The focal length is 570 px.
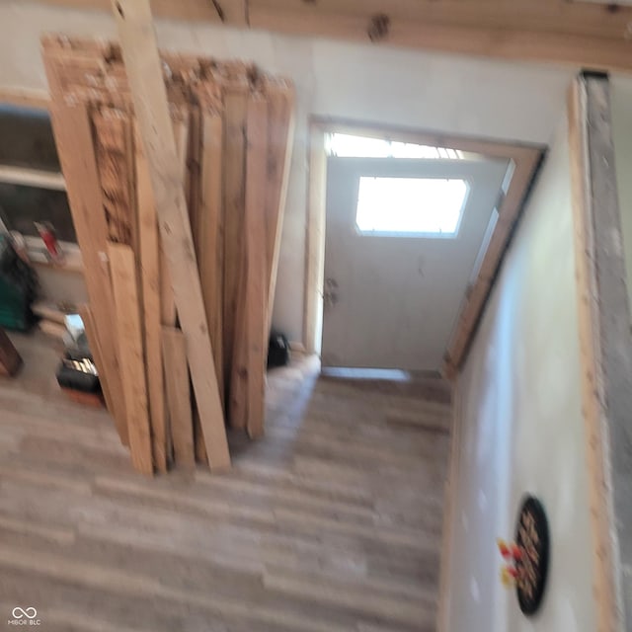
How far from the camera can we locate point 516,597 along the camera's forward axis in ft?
4.60

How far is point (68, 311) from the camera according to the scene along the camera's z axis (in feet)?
10.2

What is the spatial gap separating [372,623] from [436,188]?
178 centimetres

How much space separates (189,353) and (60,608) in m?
1.12

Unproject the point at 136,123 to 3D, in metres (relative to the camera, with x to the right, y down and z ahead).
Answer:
(-0.55, -0.59, 1.77)

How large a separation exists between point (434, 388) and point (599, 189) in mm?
1726

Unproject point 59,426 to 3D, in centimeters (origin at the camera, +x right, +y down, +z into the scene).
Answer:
(-124, 53, 278)

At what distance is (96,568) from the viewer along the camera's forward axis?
92.5 inches

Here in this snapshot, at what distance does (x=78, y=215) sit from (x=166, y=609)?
1544mm

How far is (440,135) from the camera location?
6.79 ft

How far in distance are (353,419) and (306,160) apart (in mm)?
1309

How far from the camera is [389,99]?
6.55ft

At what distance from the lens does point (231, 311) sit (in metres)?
2.35

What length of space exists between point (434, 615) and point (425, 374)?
48.0 inches

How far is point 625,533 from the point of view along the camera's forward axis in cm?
96

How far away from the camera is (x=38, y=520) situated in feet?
8.09

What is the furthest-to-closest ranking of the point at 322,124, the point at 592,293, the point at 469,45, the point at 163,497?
the point at 163,497 → the point at 322,124 → the point at 469,45 → the point at 592,293

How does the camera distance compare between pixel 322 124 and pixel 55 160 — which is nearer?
pixel 322 124

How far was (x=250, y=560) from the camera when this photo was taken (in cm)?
239

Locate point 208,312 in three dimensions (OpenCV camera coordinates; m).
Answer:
(-0.42, -0.01, 2.23)

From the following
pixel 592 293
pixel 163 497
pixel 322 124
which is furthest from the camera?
pixel 163 497

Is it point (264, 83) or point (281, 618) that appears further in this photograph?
point (281, 618)

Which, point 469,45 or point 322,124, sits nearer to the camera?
point 469,45
